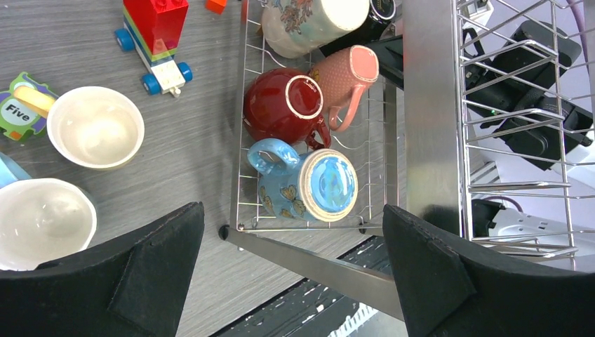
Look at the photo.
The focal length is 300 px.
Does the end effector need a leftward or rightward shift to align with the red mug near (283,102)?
left
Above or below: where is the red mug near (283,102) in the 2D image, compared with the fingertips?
above
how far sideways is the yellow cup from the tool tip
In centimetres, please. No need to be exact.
24 centimetres to the left
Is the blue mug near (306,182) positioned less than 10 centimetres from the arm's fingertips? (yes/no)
no
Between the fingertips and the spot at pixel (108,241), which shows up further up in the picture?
the fingertips
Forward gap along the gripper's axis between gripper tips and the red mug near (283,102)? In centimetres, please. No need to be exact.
approximately 22 centimetres
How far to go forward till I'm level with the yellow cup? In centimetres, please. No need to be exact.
approximately 20 centimetres
